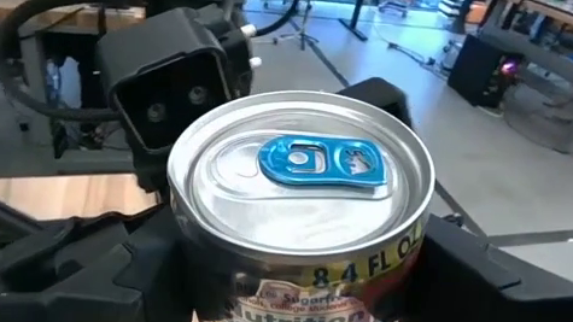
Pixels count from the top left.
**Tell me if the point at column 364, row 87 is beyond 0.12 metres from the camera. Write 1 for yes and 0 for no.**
1

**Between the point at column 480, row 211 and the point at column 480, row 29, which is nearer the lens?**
The point at column 480, row 211.

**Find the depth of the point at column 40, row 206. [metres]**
Approx. 0.54 metres.

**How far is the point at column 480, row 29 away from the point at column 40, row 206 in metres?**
Approx. 3.63 metres.

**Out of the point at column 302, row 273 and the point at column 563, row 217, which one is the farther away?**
The point at column 563, row 217.

